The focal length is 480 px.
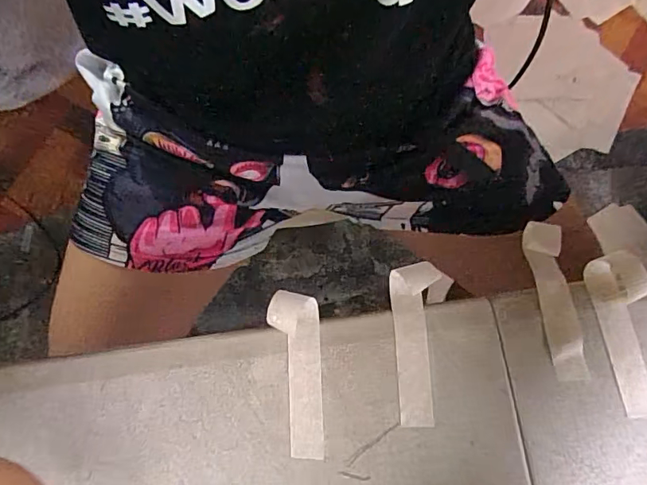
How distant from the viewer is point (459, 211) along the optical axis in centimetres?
50.9

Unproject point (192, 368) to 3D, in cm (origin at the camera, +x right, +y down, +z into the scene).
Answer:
(-7.3, 7.0, 26.7)

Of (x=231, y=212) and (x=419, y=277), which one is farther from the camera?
(x=231, y=212)

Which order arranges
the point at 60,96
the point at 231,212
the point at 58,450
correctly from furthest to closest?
the point at 60,96 > the point at 231,212 > the point at 58,450

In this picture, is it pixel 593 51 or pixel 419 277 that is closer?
pixel 419 277

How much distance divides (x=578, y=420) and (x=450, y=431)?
0.072m

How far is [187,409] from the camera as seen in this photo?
10.34 inches

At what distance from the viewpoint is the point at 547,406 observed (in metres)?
0.275

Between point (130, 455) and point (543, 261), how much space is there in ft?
0.844

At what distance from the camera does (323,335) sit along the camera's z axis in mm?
276

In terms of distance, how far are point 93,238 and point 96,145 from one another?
9.9cm

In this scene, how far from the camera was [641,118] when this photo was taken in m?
1.243

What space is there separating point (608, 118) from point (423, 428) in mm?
1203

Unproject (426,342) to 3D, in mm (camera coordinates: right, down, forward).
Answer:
(58, 57, 278)

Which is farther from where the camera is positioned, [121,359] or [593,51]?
[593,51]

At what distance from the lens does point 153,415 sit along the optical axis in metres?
0.260

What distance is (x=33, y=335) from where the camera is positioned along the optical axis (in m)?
1.024

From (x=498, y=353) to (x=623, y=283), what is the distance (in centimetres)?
8.4

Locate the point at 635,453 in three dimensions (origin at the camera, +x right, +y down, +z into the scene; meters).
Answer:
(0.169, 0.114, 0.270)

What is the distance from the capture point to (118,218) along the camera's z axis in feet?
1.540

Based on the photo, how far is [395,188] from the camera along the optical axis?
1.660 feet

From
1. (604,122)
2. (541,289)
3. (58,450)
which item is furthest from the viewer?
(604,122)

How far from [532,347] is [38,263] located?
108.4 centimetres
